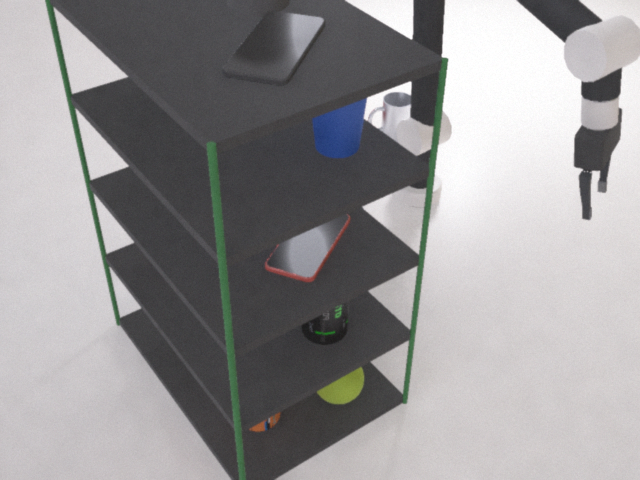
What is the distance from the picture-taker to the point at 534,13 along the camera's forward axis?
1221mm

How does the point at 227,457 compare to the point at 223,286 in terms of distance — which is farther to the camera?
the point at 227,457

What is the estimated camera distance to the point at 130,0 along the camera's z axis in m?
1.02

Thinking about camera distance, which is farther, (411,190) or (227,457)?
(411,190)

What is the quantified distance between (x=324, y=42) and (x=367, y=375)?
0.59 meters

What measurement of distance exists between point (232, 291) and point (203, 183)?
0.503 feet

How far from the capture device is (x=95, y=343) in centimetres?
139.1

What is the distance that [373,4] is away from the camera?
2.42 meters

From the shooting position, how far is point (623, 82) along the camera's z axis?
208.1cm

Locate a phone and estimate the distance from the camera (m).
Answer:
(307, 251), 1.096 m

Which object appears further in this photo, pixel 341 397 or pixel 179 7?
pixel 341 397

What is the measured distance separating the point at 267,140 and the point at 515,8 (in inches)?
63.08

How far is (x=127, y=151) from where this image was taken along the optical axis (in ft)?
3.37

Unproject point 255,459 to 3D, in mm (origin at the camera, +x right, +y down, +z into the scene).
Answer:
(-95, 322, 1202)

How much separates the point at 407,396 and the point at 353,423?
9.9 centimetres

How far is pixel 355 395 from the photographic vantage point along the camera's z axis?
1.25 meters

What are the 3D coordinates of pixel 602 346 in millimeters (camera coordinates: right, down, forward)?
(481, 181, 1394)

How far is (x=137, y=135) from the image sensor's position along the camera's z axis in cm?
105.5
